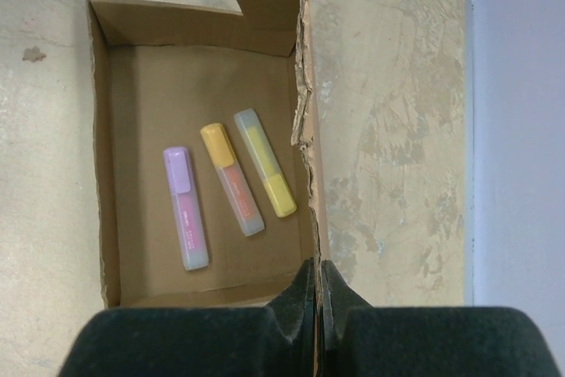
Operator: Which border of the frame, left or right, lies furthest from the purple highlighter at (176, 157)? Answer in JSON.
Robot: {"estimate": "right"}
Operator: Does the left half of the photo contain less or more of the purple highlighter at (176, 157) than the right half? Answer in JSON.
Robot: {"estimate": "more"}
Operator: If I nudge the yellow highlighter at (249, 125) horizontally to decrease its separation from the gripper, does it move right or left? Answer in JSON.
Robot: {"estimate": "right"}
